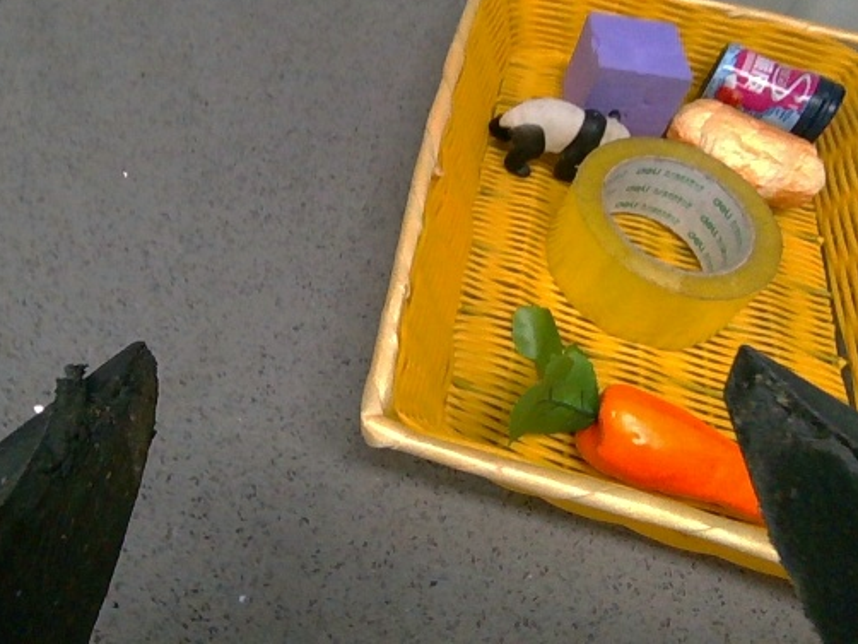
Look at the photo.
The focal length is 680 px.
Prompt: To group a napkin with the basket at pixel <838, 315>, which side of the photo, right or left, should it be placed on?
Response: right

Prompt: Splitting the image down the middle, would the left piece hold less or more of the basket at pixel <838, 315> than the right piece?
Response: less

